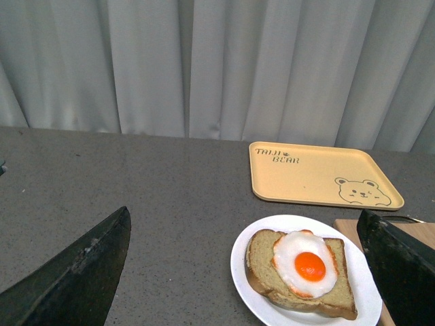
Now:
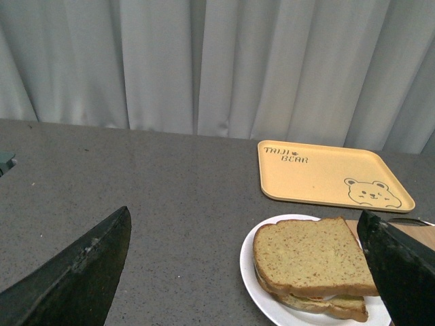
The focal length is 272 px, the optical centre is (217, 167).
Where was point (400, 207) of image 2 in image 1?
[390, 205]
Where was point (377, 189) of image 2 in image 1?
[367, 188]
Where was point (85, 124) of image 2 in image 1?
[77, 129]
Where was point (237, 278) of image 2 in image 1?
[228, 280]
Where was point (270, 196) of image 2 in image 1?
[262, 197]
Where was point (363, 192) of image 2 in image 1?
[354, 191]
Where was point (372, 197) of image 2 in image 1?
[362, 196]
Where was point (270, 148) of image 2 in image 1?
[261, 149]
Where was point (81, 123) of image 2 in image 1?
[73, 128]
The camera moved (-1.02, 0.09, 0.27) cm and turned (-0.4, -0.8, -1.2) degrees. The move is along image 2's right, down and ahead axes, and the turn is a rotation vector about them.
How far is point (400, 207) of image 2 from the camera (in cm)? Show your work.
Match in image 1: (390, 205)
Lens distortion: small
Corrected for the turn = (390, 205) rotated by (0.4, 0.8, 1.2) degrees = (394, 207)
Disparity in x = 394 - 400 = -6 px, too small to triangulate
Estimated depth: about 54.5 cm
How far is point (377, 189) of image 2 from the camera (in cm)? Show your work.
Match in image 1: (367, 188)
Lens distortion: small
Corrected for the turn = (367, 188) rotated by (0.4, 0.8, 1.2) degrees = (371, 189)
Disparity in x = 371 - 377 = -6 px, too small to triangulate
Estimated depth: about 59.0 cm
